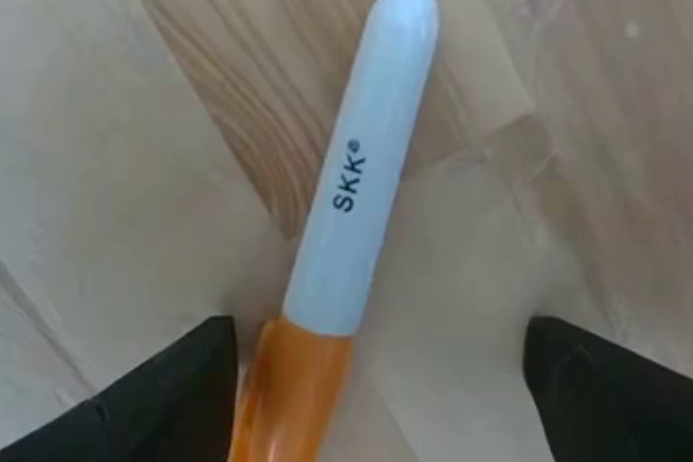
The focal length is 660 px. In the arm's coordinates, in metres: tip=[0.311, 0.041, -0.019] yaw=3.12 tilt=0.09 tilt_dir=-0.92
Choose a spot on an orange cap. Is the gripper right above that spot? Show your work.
Orange cap: at (294, 406)
Where the gripper would land: (383, 335)
Gap right in the image ~ -0.013 m
Gap up in the image ~ -0.004 m
Image right, in the arm's axes = (cos(yaw), sin(yaw)) = (cos(3.12), sin(3.12)) = (-1.000, 0.022)
Image up, in the arm's axes = (-sin(yaw), cos(yaw)) = (-0.022, -1.000)
Move = gap right * image right + gap up * image up = -0.013 * (-1.000, 0.022) + (-0.004) * (-0.022, -1.000) = (0.013, 0.004) m
Target = tip + move = (0.311, 0.041) + (0.013, 0.004) = (0.324, 0.045) m
Length of the move = sqrt(0.013**2 + 0.004**2) = 0.014 m
Lined up (within 0.02 m)? 0.014 < 0.02, so yes
